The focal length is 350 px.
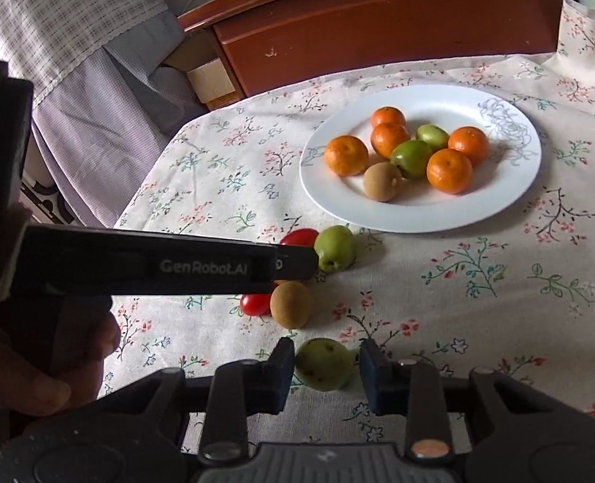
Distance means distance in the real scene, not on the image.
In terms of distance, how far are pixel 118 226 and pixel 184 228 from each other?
0.115m

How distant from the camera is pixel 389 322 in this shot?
0.193 metres

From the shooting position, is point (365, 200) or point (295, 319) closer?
point (295, 319)

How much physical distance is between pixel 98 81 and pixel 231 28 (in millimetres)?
300

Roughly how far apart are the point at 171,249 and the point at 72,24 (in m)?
0.619

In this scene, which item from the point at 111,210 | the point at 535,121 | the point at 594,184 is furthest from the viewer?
the point at 111,210

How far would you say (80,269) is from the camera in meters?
0.095

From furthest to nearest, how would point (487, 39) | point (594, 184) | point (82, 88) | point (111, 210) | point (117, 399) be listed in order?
1. point (111, 210)
2. point (82, 88)
3. point (487, 39)
4. point (594, 184)
5. point (117, 399)

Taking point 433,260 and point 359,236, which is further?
point 359,236

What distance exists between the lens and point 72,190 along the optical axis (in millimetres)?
663

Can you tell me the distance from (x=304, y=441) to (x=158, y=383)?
11.0cm

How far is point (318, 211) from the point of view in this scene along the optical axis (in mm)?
277

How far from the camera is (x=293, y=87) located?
0.434 meters

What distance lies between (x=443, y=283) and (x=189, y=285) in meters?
0.149

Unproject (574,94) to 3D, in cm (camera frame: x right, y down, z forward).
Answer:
(28.5, -16.2, 26.3)

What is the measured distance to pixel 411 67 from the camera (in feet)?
1.226

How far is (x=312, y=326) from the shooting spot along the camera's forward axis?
8.32 inches

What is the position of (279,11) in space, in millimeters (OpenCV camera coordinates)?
(-27, -273, 355)

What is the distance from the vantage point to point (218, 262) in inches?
4.64

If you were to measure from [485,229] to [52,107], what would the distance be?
0.712m

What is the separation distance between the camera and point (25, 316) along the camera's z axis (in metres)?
0.100

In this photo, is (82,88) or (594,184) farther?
(82,88)

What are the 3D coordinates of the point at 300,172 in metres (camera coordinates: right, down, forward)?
(0.002, -0.059, 0.296)
